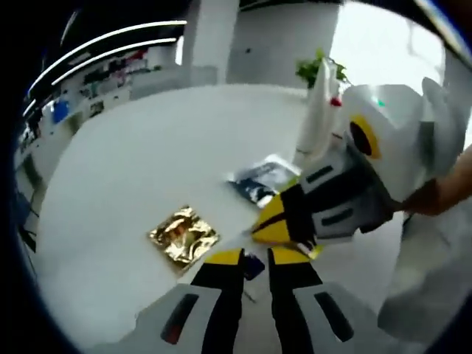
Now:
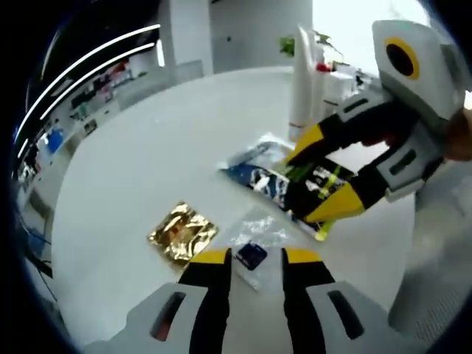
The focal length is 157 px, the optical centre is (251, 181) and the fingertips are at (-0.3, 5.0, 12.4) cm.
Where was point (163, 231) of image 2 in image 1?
[164, 231]
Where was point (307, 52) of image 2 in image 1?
[326, 86]
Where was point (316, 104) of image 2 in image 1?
[323, 135]
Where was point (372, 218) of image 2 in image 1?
[361, 244]
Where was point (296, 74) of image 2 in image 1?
[310, 103]
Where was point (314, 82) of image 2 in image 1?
[326, 115]
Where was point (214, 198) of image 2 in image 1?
[218, 207]
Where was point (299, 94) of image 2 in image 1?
[310, 124]
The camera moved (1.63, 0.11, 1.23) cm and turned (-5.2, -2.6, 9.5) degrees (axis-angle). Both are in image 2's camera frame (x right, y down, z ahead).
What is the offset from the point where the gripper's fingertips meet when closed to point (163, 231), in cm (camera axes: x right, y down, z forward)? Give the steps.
In image 1: (164, 231)
Lens distortion: too large to triangulate
Estimated depth ≈ 14.7 cm
Right of the camera ≈ -9.7 cm
Down from the camera ≈ 5.5 cm
Offset = (right, down, depth) − fingertips = (-9.7, 5.5, 14.7) − (-0.3, 5.0, 12.4) = (-9.4, 0.5, 2.3) cm
Would closing now pinch that exact spot? no
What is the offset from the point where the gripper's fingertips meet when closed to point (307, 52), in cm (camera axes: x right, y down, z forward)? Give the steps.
In image 1: (326, 86)
Lens distortion: too large to triangulate
Estimated depth ≈ 13.9 cm
Right of the camera ≈ 7.2 cm
Down from the camera ≈ -16.4 cm
Offset = (right, down, depth) − fingertips = (7.2, -16.4, 13.9) − (-0.3, 5.0, 12.4) = (7.5, -21.4, 1.5) cm
Would closing now pinch that exact spot? no
